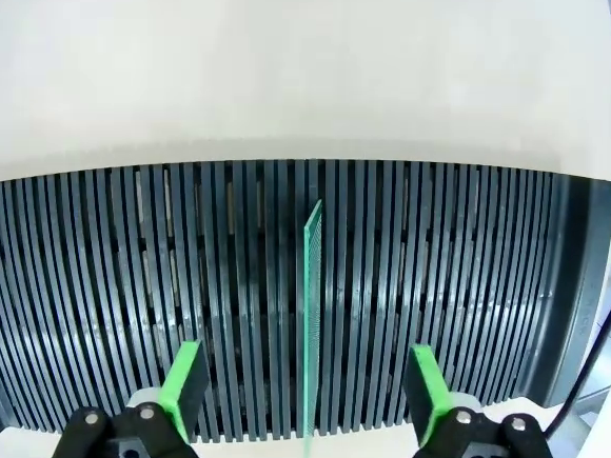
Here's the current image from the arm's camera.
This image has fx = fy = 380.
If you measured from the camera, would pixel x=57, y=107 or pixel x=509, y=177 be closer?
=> It looks like pixel x=57, y=107 is nearer.
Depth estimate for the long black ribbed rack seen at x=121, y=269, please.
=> 18.6 centimetres, roughly.
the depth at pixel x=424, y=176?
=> It's 20.2 centimetres away.
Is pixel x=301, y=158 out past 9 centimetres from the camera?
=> Yes.
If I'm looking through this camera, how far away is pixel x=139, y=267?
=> I'd estimate 18.7 centimetres.
